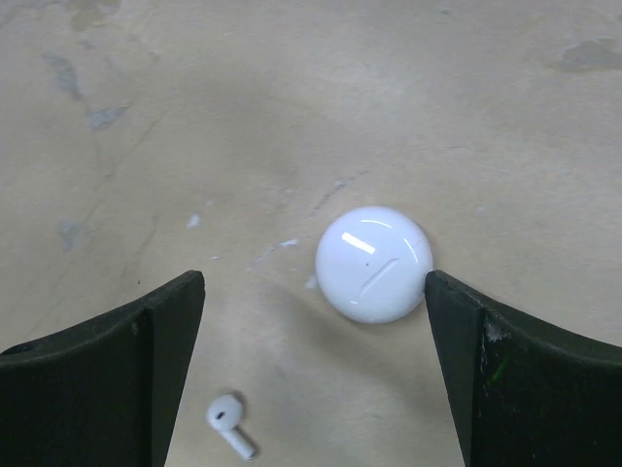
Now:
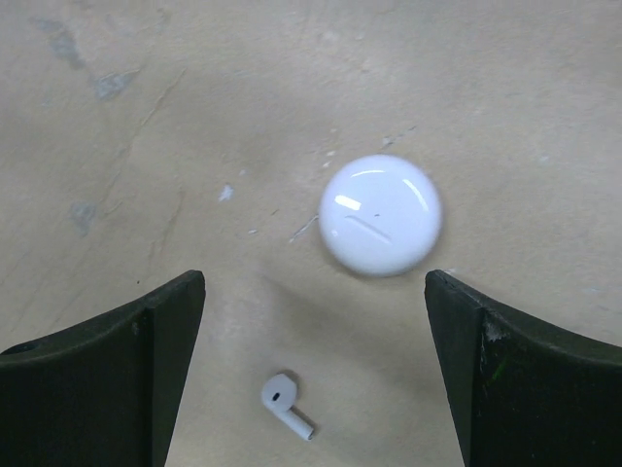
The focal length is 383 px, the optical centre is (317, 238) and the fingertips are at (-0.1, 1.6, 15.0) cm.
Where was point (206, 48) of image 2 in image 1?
[188, 89]
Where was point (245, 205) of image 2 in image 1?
[210, 233]
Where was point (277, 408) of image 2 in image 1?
[221, 426]
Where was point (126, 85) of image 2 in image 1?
[117, 117]
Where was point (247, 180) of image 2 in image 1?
[213, 210]
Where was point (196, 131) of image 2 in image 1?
[173, 163]
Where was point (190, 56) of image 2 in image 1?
[173, 95]
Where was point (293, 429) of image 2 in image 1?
[235, 448]
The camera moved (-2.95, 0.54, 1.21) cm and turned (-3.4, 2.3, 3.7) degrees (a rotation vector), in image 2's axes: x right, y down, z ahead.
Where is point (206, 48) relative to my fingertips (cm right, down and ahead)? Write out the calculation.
In image 1: (188, 89)
Lens distortion: small
With the camera's turn undone = (188, 89) rotated by (3.4, -2.3, -3.7) degrees = (157, 69)
Parallax in x = 157 − 206 = -49 px
Pixels from centre = 157 − 317 = -160 px
Depth = (focal length × move right − pixels from centre × move ahead) / parallax = (383 × (-2.95) − (-160) × 1.21) / (-49) = (-1129.85 − (-193.6)) / (-49) = -936.25 / (-49) = 19.1 cm
Right of the camera = (x − centre x) × depth / focal length = (206 − 317) × 19.1 / 383 = -5.5 cm
Down from the camera = (y − centre y) × depth / focal length = (48 − 238) × 19.1 / 383 = -9.5 cm
Offset = (right, down, depth) − fingertips = (-5.5, -9.5, 19.1) − (-0.1, 1.6, 15.0) = (-5.4, -11.1, 4.1) cm
Between the fingers? no
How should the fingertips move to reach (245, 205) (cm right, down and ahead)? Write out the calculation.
In image 1: (210, 233)
Lens distortion: small
With the camera's turn undone = (210, 233) rotated by (3.4, -2.3, -3.7) degrees = (192, 218)
Parallax in x = 192 − 245 = -53 px
Pixels from centre = 192 − 317 = -125 px
Depth = (focal length × move right − pixels from centre × move ahead) / parallax = (383 × (-2.95) − (-125) × 1.21) / (-53) = (-1129.85 − (-151.25)) / (-53) = -978.6 / (-53) = 18.5 cm
Right of the camera = (x − centre x) × depth / focal length = (245 − 317) × 18.5 / 383 = -3.5 cm
Down from the camera = (y − centre y) × depth / focal length = (205 − 238) × 18.5 / 383 = -1.6 cm
Offset = (right, down, depth) − fingertips = (-3.5, -1.6, 18.5) − (-0.1, 1.6, 15.0) = (-3.4, -3.2, 3.5) cm
Between the fingers? no
